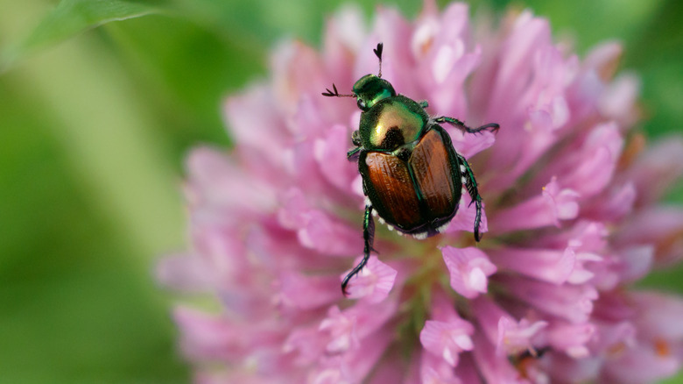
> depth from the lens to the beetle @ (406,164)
About 6.5 cm
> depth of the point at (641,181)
About 7.7 cm
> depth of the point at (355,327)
About 6.6 cm
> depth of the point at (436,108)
About 7.1 cm
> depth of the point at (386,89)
About 6.9 cm
